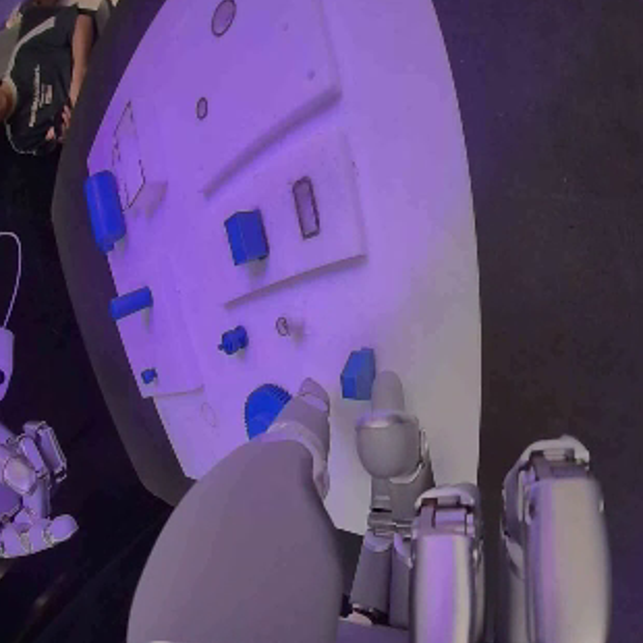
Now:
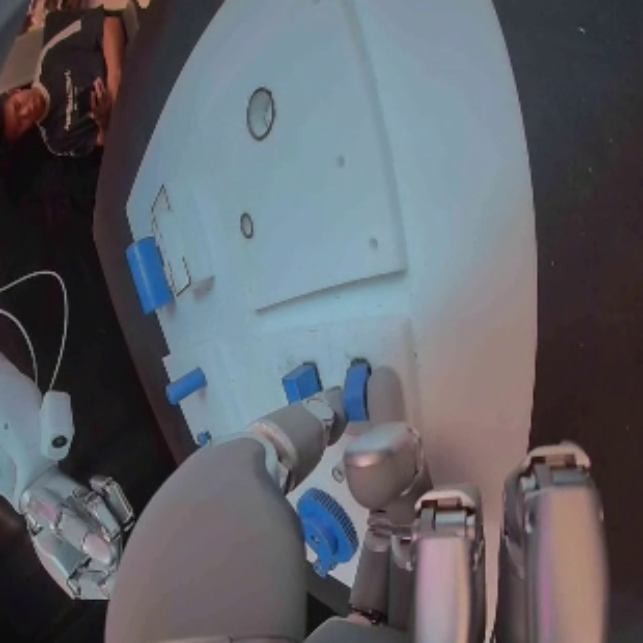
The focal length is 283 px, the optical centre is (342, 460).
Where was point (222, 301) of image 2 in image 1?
[173, 202]
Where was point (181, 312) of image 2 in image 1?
[133, 240]
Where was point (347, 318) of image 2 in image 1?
[290, 154]
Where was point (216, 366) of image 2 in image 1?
[163, 277]
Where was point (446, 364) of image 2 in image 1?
[384, 161]
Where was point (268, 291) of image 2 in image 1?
[218, 159]
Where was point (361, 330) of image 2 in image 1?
[303, 155]
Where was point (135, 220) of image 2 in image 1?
[95, 166]
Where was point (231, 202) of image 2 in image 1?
[190, 94]
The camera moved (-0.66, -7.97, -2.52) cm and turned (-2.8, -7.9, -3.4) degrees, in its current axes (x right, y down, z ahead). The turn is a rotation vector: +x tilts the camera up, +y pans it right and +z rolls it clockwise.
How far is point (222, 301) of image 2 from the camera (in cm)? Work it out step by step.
Same point in image 1: (173, 202)
Lens distortion: too large to triangulate
Depth by eye ≈ 19.7 cm
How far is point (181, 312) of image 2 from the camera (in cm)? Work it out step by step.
Same point in image 1: (133, 240)
Lens distortion: too large to triangulate
Depth by eye ≈ 24.9 cm
